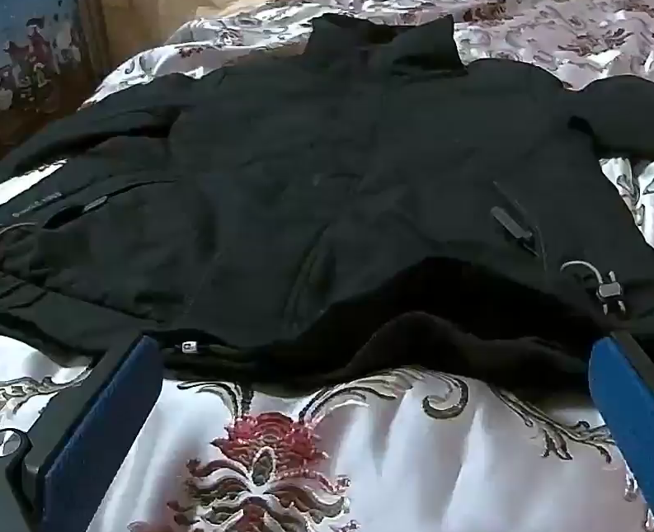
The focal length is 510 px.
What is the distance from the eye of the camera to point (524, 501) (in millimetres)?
166

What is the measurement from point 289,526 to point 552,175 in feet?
1.179

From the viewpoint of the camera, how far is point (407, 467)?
0.190 metres

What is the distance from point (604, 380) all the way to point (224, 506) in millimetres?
152

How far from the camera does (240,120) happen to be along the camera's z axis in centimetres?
61.7

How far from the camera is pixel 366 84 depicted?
676 millimetres

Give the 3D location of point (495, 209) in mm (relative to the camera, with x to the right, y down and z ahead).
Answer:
(111, -36, 324)

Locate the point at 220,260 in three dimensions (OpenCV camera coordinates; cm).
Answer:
(-6.5, -0.3, 30.9)

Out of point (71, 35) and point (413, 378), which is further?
point (71, 35)

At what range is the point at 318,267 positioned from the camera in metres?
0.311

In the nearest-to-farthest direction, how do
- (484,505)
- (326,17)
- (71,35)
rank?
(484,505) → (326,17) → (71,35)

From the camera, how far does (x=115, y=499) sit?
7.35 inches

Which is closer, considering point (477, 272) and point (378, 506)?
point (378, 506)

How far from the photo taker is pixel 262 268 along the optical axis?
0.307 meters

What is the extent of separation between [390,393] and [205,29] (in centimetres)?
96.3

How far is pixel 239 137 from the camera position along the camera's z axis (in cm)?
58.1

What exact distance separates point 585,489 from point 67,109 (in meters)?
1.517

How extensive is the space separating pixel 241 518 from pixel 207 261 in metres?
0.177

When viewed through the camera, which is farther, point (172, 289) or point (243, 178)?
point (243, 178)

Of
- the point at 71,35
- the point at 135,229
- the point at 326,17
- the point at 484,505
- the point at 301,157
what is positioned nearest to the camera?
the point at 484,505

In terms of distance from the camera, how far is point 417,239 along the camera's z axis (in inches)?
12.39

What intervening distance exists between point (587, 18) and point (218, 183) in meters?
0.979

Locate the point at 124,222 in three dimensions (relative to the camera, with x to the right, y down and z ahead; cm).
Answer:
(-15.5, -2.9, 36.7)
